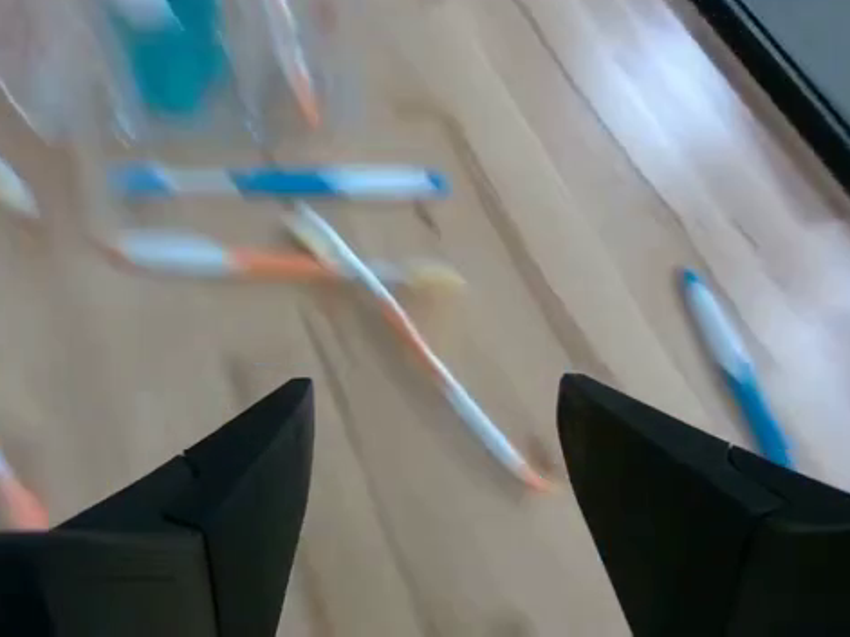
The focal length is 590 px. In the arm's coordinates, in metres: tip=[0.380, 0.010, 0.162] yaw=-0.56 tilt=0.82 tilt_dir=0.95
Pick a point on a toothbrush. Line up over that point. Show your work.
Toothbrush: pixel (4, 184)
Where the gripper would land: (389, 515)
Error right in the image: about -0.205 m
Error up in the image: about 0.162 m
Image right, in the arm's axes = (cos(yaw), sin(yaw)) = (cos(-0.56), sin(-0.56)) = (0.847, -0.531)
Image up, in the arm's axes = (-sin(yaw), cos(yaw)) = (0.531, 0.847)
Move = error right * image right + error up * image up = -0.205 * (0.847, -0.531) + 0.162 * (0.531, 0.847) = (-0.088, 0.246) m
New position = tip + move = (0.380, 0.010) + (-0.088, 0.246) = (0.292, 0.256) m
Distance to move = sqrt((-0.088)^2 + 0.246^2) = 0.261 m
Lined up before moving (within 0.02 m)? 0.261 >= 0.02, so no
